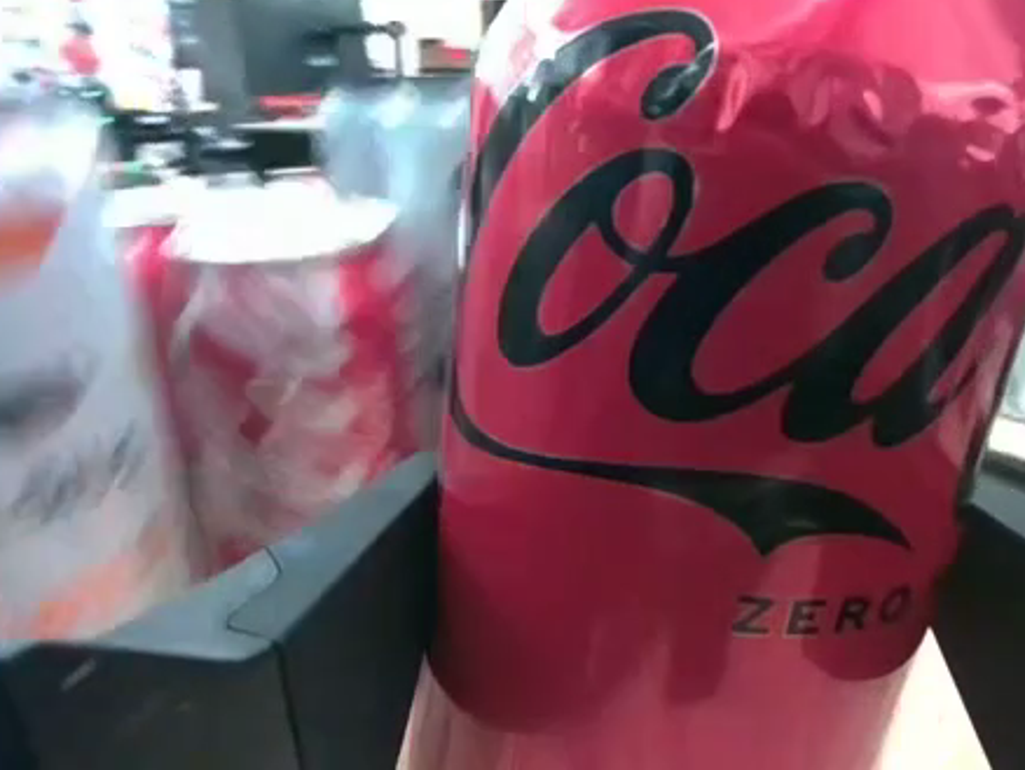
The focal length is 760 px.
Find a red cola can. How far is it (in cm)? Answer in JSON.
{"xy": [754, 326], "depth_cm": 6.6}
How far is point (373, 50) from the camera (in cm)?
309.2
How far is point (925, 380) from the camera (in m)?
0.070
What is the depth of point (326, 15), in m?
2.867
